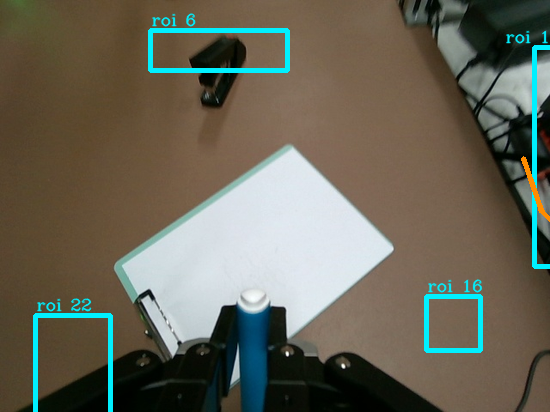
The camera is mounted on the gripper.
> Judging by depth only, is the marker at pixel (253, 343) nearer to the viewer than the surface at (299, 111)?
yes
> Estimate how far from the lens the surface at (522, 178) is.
462 mm
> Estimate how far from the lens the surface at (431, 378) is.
364 mm
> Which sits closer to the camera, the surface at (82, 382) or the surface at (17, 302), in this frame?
the surface at (82, 382)
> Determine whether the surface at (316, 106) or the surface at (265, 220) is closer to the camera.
the surface at (265, 220)
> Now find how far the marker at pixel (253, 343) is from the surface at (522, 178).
483 mm
